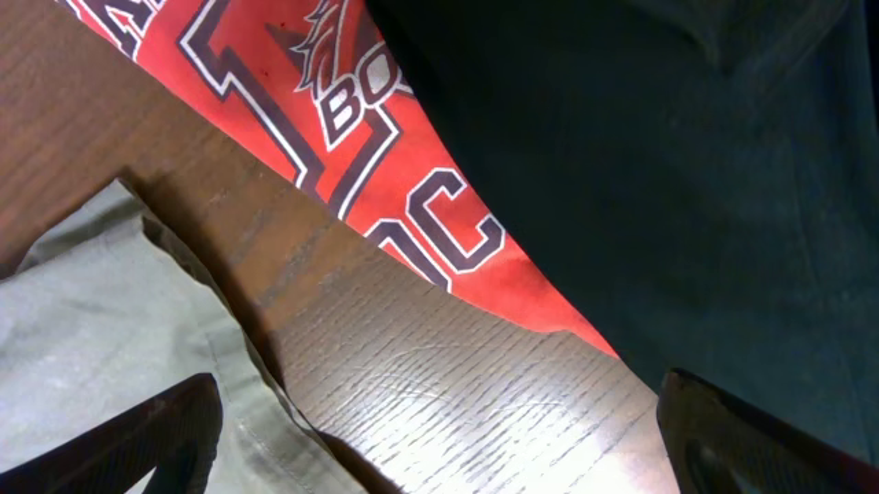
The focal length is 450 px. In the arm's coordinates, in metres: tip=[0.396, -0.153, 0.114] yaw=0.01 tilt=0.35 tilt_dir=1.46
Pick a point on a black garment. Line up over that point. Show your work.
Black garment: pixel (654, 124)
Where the gripper would land: (425, 295)
Offset right in the image ≈ 0.102 m
Offset up in the image ≈ 0.081 m
Image right, in the arm's axes = (cos(yaw), sin(yaw)) = (cos(0.01), sin(0.01)) = (1.000, 0.010)
Image up, in the arm's axes = (-sin(yaw), cos(yaw)) = (-0.010, 1.000)
Move = offset right × image right + offset up × image up = 0.102 × (1.000, 0.010) + 0.081 × (-0.010, 1.000) = (0.101, 0.082) m
Target = tip + move = (0.396, -0.153) + (0.101, 0.082) = (0.497, -0.071) m
Distance to move = √(0.101² + 0.082²) = 0.130 m
Lined up before the move (within 0.02 m)? 0.130 ≥ 0.02, so no
